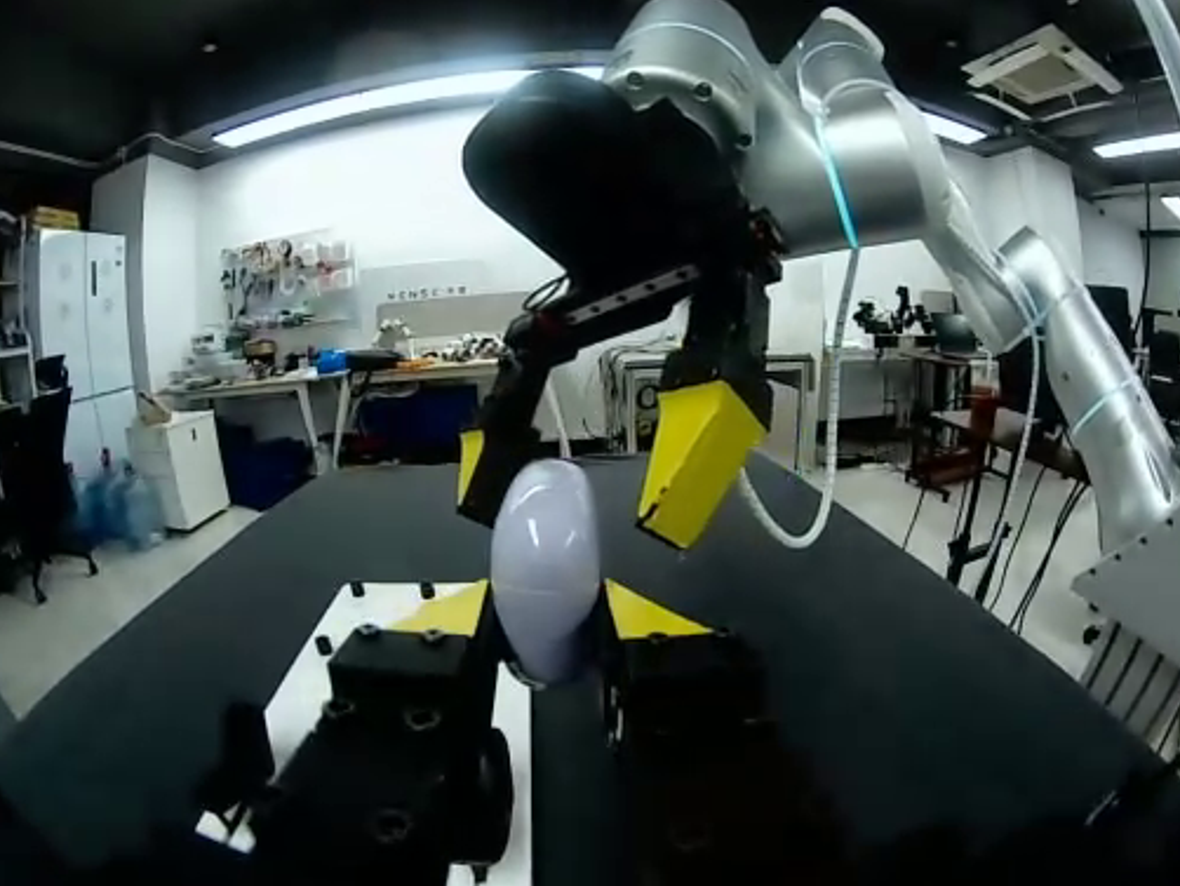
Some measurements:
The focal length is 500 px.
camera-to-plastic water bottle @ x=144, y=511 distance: 75.5 inches
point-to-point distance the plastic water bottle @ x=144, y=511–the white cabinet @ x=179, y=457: 14.9 inches
